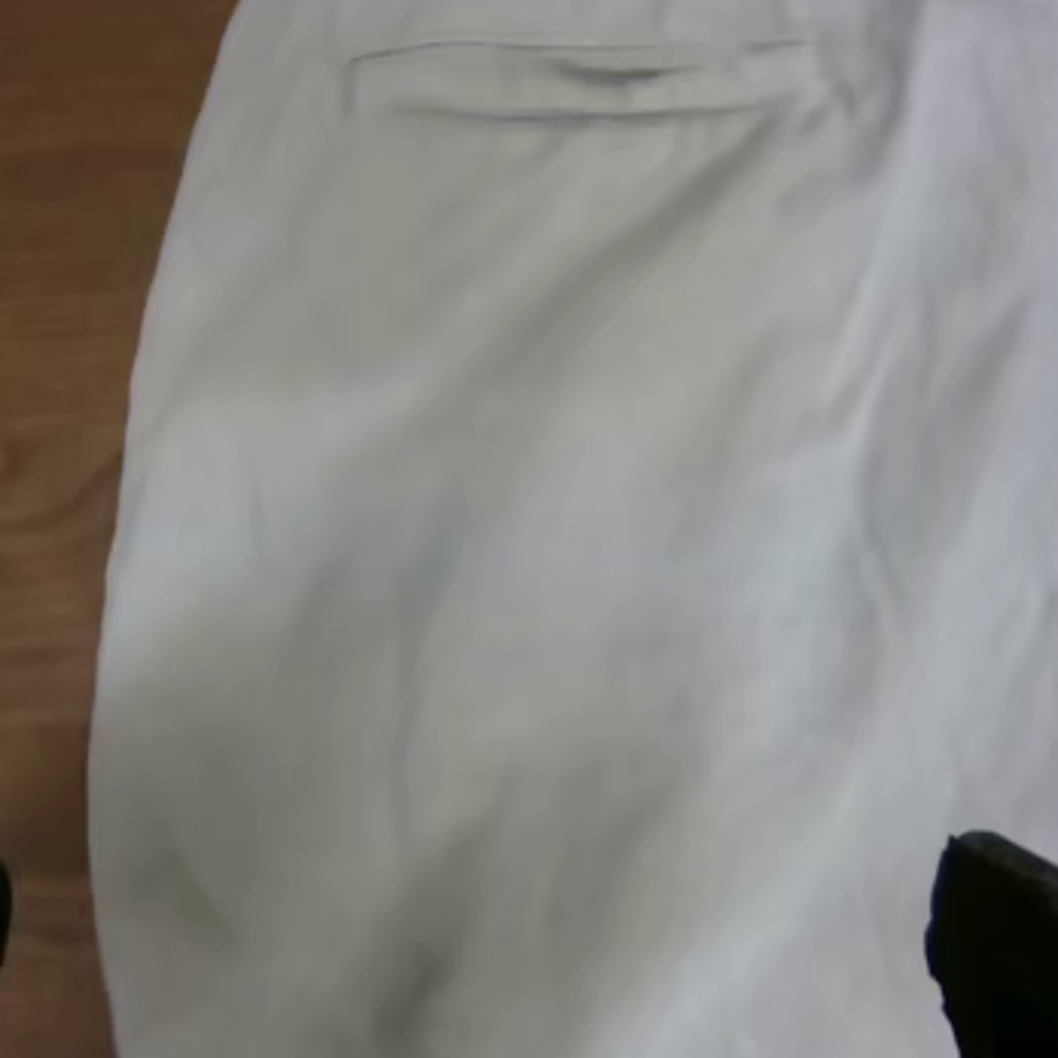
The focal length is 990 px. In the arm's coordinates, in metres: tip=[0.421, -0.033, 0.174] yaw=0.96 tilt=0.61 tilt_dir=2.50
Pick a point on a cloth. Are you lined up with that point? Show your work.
Cloth: at (779, 501)
Going straight down, the gripper lands at: (447, 737)
Gap right in the picture ~ 0.096 m
Gap up in the picture ~ 0.067 m
Picture right, in the arm's axes = (cos(yaw), sin(yaw)) = (cos(0.96), sin(0.96)) = (0.574, 0.819)
Picture up, in the arm's axes = (-sin(yaw), cos(yaw)) = (-0.819, 0.574)
Move = gap right * picture right + gap up * picture up = 0.096 * (0.574, 0.819) + 0.067 * (-0.819, 0.574) = (0.000, 0.117) m
Goal = tip + move = (0.421, -0.033) + (0.000, 0.117) = (0.421, 0.084) m
Distance to move = sqrt(0.000**2 + 0.117**2) = 0.117 m
Lined up (within 0.02 m)? 0.117 >= 0.02, so no
